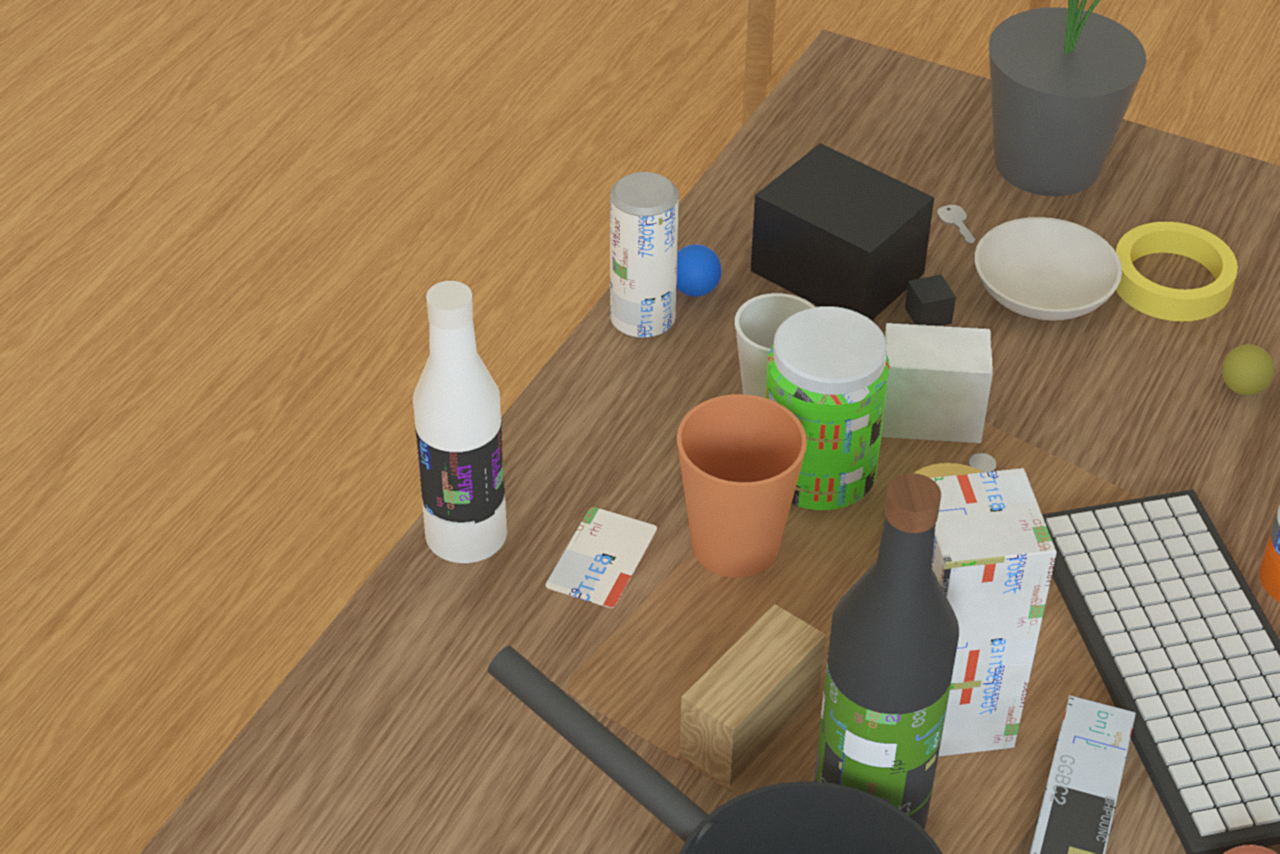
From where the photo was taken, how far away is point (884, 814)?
129.3 centimetres

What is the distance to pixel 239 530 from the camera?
96.42 inches

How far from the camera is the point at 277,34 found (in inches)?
124.38

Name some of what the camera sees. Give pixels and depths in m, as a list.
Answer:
- jar (832, 400): 1.507 m
- card (601, 557): 1.556 m

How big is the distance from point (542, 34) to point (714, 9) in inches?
10.47

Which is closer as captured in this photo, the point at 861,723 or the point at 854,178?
the point at 861,723

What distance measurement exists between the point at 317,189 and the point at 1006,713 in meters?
1.716

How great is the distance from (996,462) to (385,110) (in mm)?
1607

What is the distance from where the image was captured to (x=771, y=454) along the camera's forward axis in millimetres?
1539

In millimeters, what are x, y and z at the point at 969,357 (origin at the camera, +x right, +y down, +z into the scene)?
(247, -52, 1602)

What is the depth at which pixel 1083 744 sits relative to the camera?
138.9cm

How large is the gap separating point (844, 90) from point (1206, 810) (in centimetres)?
83.3

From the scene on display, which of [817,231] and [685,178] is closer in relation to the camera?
[817,231]

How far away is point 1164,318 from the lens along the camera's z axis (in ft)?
5.735

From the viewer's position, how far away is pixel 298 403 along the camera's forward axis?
102.34 inches

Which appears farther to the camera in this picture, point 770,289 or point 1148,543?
point 770,289

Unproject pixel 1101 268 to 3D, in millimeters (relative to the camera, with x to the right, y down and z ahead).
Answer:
(382, -131, 1768)

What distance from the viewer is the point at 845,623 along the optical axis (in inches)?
49.36
